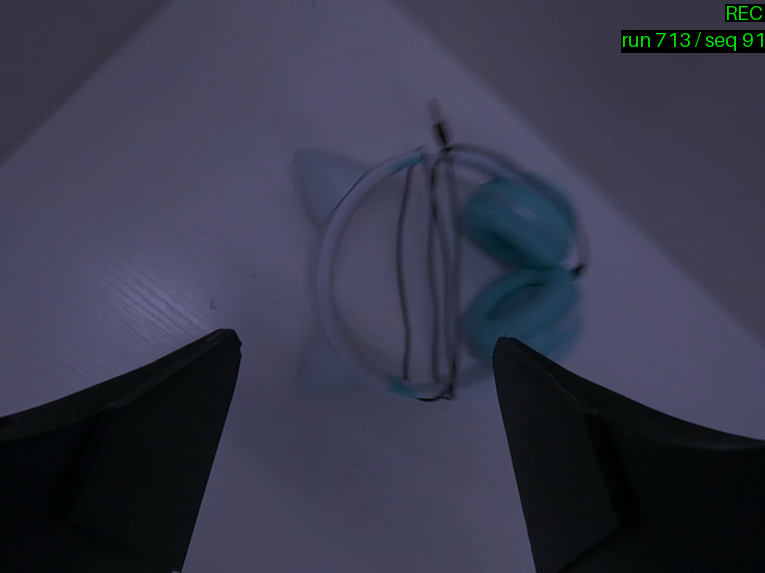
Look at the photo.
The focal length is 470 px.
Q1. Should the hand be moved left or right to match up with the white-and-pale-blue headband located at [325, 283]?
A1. left

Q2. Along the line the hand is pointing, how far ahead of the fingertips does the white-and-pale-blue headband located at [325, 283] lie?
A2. 14.3 centimeters

